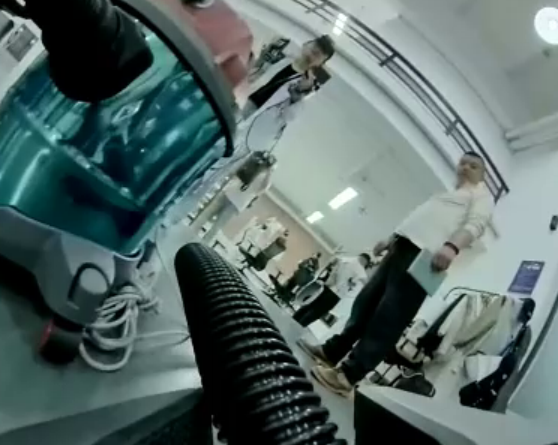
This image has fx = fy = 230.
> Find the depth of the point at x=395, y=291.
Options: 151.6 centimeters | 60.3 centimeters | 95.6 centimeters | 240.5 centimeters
95.6 centimeters
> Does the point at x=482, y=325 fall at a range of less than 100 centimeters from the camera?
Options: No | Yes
No
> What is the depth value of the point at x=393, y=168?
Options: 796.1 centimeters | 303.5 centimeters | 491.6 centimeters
303.5 centimeters
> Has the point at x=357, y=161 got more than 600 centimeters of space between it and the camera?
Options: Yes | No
No
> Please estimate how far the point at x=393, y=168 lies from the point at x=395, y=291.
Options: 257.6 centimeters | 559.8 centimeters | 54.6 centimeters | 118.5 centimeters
257.6 centimeters
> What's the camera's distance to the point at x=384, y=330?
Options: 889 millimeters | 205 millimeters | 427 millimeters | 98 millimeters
889 millimeters
